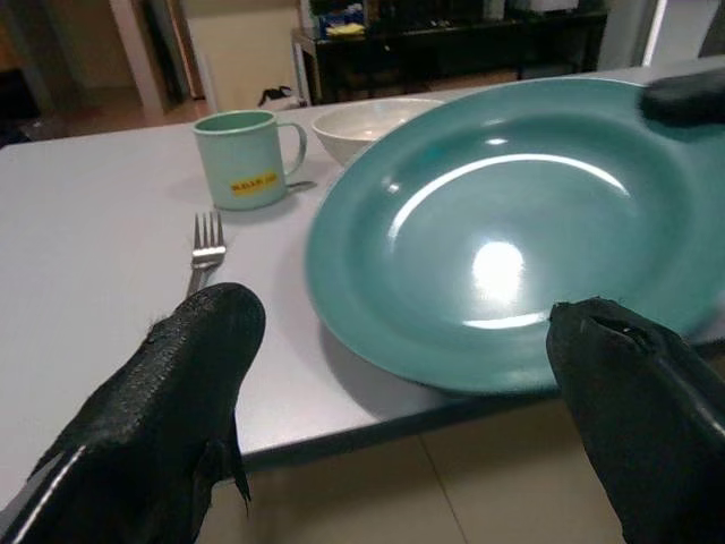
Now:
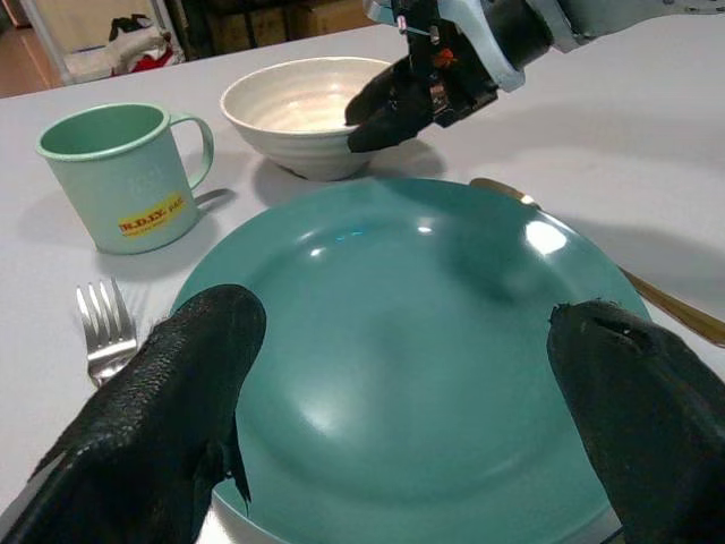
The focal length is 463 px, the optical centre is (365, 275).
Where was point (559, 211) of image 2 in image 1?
hidden
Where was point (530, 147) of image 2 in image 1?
hidden
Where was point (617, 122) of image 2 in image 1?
hidden
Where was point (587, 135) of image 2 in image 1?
hidden
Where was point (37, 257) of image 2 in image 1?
[174, 208]
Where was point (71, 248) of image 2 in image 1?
[197, 205]
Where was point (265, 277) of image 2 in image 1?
[319, 222]
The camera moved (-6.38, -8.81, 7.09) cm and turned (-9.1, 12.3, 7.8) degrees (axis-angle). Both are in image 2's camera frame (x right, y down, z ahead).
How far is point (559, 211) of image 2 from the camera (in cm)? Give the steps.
In image 1: hidden, so can't triangulate
Depth by eye ≈ 32.8 cm
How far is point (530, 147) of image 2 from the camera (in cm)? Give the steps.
In image 1: hidden, so can't triangulate
Depth by eye ≈ 40.1 cm
